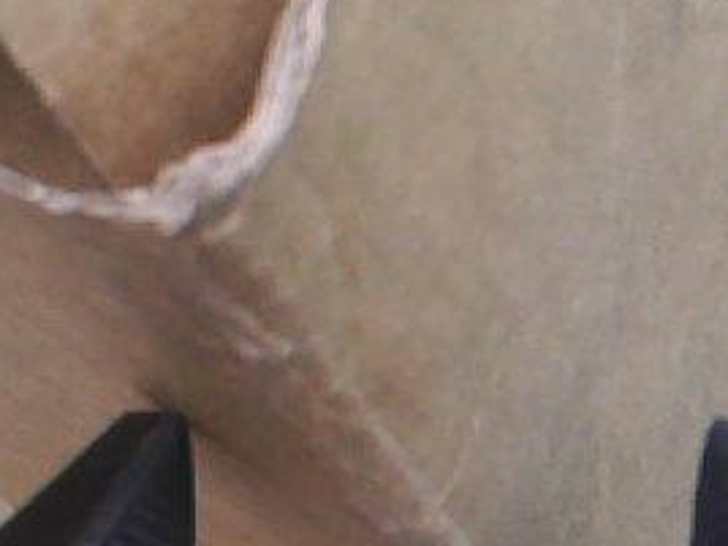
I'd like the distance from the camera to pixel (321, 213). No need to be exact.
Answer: roughly 9 centimetres
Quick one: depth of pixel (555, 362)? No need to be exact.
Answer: roughly 13 centimetres
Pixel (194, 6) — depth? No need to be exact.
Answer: roughly 8 centimetres
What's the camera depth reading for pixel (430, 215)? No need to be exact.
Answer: roughly 10 centimetres
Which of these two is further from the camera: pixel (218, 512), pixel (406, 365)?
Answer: pixel (218, 512)
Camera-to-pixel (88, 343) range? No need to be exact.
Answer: roughly 12 centimetres
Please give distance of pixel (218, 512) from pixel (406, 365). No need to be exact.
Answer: roughly 6 centimetres
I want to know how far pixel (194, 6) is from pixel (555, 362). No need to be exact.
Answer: roughly 6 centimetres
